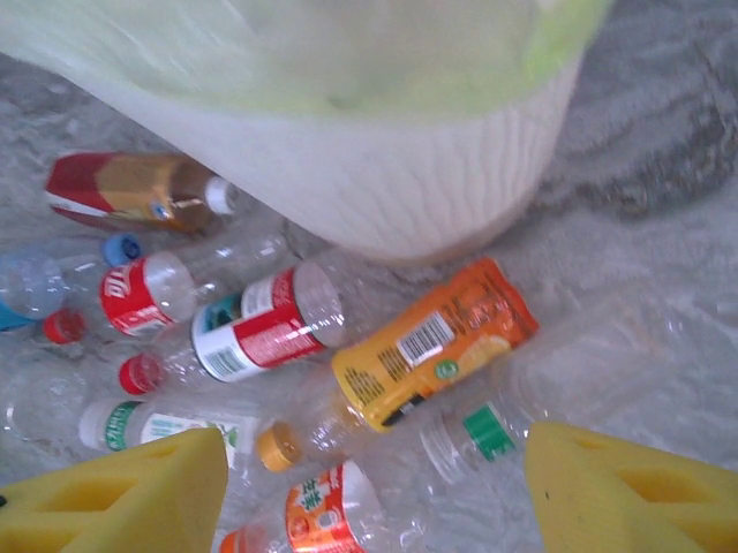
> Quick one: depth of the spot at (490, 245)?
13.3 in
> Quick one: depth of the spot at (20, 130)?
21.2 in
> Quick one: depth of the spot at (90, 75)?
4.6 in
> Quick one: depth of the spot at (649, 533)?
2.1 in
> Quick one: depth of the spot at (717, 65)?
12.7 in
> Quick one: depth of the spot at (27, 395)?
16.7 in
